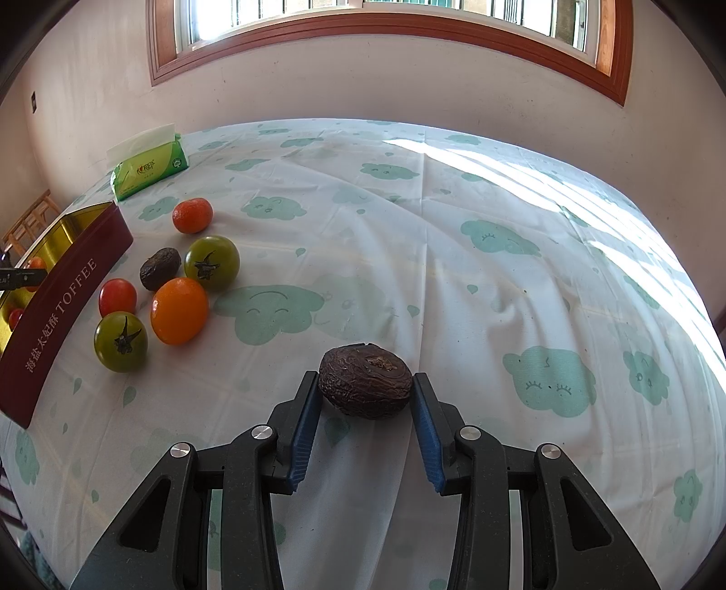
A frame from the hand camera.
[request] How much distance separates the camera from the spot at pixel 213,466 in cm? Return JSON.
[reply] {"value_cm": 6.5}
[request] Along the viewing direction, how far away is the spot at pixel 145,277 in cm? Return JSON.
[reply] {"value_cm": 15.1}
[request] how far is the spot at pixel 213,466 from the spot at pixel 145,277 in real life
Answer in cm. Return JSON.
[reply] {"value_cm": 15.4}
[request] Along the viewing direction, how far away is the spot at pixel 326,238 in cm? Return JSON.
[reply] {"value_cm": 20.1}
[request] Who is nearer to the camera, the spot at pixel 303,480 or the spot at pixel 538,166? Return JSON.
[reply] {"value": "spot at pixel 303,480"}
